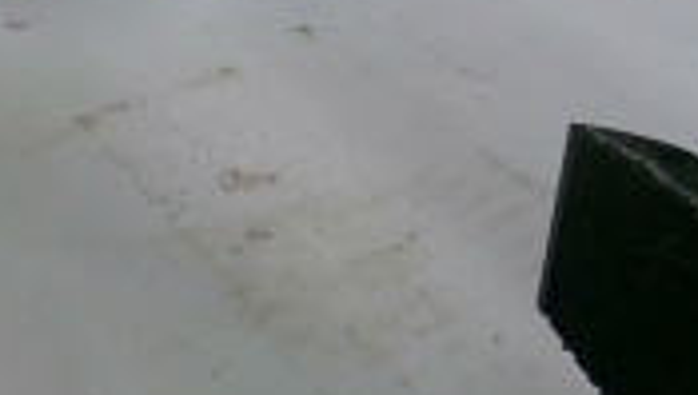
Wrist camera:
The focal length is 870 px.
Operator: camera to the spot at pixel (149, 297) distance pls
Use centimeters.
Robot: 26.7 centimeters.
Operator: camera to the spot at pixel (265, 389) distance pls
Use centimeters.
Robot: 24.5 centimeters.
Operator: camera to the spot at pixel (584, 93) distance pls
Use centimeters.
Robot: 38.1 centimeters.
Operator: camera to the spot at pixel (25, 157) distance pls
Use centimeters.
Robot: 31.8 centimeters.
Operator: camera to the spot at pixel (508, 325) distance pls
Use centimeters.
Robot: 27.4 centimeters.
Operator: camera to the spot at pixel (269, 385) distance pls
Use centimeters.
Robot: 24.6 centimeters.
Operator: Tell me the distance between the camera and the spot at pixel (420, 221). Use centimeters.
Robot: 30.8 centimeters.
